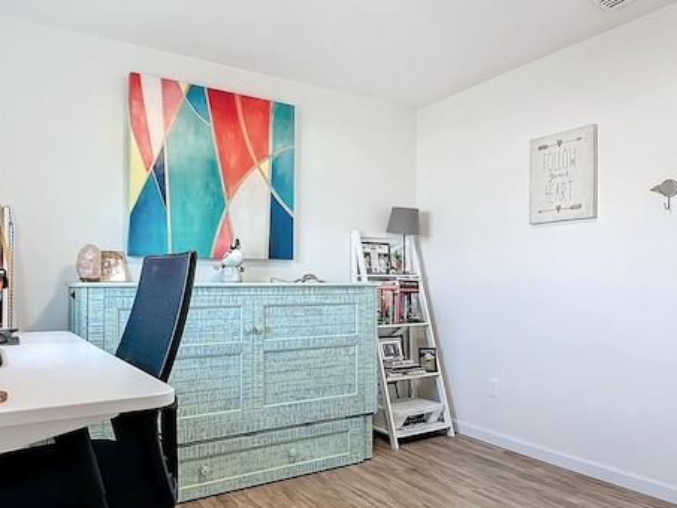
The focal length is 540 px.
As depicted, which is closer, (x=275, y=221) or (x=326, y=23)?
(x=326, y=23)

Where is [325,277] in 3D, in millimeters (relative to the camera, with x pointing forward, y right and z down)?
(3663, -92, 163)

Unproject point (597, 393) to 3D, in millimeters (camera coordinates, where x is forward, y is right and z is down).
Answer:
(2876, 1409, 764)

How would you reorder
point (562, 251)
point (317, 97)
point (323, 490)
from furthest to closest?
point (317, 97) → point (562, 251) → point (323, 490)

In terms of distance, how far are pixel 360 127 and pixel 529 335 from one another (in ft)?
6.04

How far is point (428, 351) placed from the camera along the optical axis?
12.2 feet

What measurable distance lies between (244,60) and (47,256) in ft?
5.19

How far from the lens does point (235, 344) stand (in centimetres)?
268

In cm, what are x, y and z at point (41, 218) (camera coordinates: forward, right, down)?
(275, -152, -18)

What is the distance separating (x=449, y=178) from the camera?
3.88m

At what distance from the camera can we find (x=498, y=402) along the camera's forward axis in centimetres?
343

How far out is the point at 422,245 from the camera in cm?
408

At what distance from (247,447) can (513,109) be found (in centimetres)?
257

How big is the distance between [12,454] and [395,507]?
1.76 metres

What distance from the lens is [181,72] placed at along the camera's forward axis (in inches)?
126

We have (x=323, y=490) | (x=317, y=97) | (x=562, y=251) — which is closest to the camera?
(x=323, y=490)

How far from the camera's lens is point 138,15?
8.94 ft

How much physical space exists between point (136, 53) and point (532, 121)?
7.69 ft

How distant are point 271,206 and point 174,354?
2119 millimetres

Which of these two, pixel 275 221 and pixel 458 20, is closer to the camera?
pixel 458 20

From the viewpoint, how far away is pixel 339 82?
3632mm

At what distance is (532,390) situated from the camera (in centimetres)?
321
